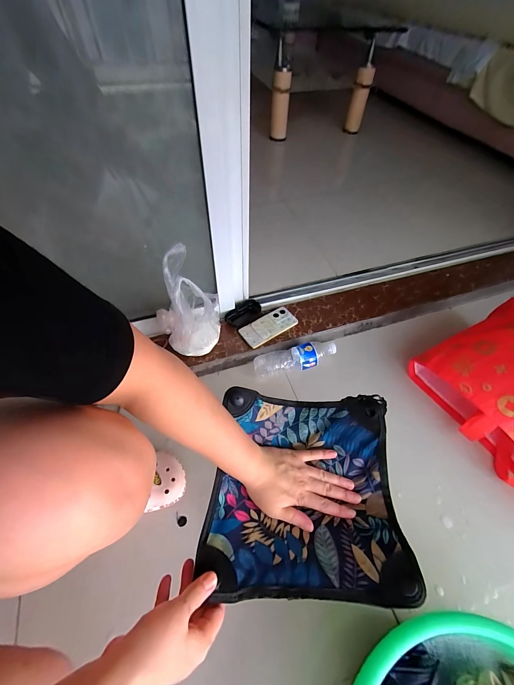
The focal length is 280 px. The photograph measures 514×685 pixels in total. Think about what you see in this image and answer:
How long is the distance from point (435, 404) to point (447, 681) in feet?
1.575

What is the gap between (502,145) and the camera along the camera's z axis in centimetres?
138.9

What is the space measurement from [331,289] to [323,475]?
23.62 inches

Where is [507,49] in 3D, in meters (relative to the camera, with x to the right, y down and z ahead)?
(1.054, -1.236, 1.182)

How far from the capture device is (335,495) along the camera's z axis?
0.428m

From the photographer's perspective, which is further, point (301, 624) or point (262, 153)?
point (262, 153)

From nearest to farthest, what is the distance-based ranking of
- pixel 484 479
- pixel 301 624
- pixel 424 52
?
pixel 301 624 < pixel 484 479 < pixel 424 52

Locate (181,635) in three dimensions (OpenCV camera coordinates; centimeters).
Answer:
(-7.1, 27.7, 26.5)

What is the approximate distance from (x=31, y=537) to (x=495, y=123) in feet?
6.910

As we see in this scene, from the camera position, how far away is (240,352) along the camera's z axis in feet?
2.448

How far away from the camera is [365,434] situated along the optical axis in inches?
18.03

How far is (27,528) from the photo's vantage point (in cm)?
17.5

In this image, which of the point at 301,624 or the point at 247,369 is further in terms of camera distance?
the point at 247,369

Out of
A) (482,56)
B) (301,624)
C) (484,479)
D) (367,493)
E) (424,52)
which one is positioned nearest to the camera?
(367,493)

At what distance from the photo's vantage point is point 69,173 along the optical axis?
0.430 metres

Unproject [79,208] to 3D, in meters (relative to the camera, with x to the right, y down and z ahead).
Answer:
(-0.311, -0.235, 0.491)

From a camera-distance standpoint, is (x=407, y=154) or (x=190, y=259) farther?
(x=407, y=154)

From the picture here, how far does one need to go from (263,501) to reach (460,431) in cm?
51.2

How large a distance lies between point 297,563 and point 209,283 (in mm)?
580

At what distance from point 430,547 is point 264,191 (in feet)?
4.827

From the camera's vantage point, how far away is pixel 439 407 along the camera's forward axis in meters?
0.697

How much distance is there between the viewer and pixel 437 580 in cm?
50.9

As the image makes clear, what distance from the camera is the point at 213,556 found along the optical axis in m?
0.352
